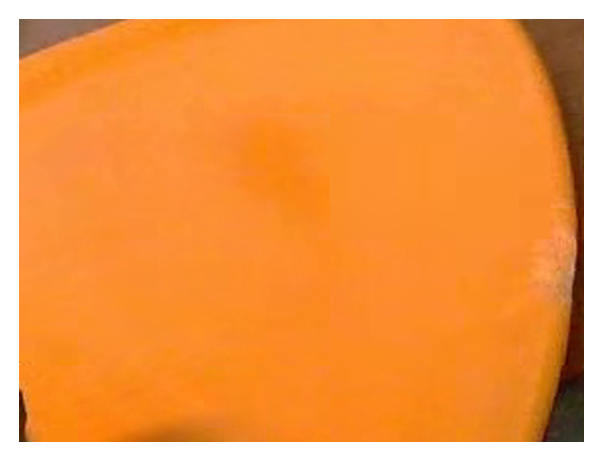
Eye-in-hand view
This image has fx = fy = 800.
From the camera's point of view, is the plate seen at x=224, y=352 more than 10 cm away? Yes
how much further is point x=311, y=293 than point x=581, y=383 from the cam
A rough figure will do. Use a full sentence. The offset in depth of point x=311, y=293 relative to point x=581, y=383 is 4 cm.
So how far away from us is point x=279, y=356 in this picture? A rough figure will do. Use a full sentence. The range from the camera to point x=279, y=356 is 12 cm.
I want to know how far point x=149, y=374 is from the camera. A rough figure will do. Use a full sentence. Point x=149, y=374 is at a depth of 13 cm.
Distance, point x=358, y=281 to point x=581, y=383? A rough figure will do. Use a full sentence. In the real scene, point x=358, y=281 and point x=581, y=383 are separated by 4 cm, point to point.
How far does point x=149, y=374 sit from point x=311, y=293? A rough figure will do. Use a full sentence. The estimated distance from point x=149, y=374 to point x=311, y=293 is 3 cm.
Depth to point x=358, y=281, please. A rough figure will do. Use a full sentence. Relative to the camera, point x=358, y=281 sits at a depth of 12 cm.
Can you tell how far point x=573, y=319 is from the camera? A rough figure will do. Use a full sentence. The camera sees point x=573, y=319 at a depth of 11 cm.
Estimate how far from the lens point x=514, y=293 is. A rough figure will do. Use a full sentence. Point x=514, y=293 has a depth from the camera of 11 cm.
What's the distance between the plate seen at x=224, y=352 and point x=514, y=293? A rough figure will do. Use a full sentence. Point x=514, y=293 lies at a distance from the plate seen at x=224, y=352 of about 4 cm.
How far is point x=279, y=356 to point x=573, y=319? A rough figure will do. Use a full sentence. Point x=279, y=356 and point x=573, y=319 are 4 cm apart.
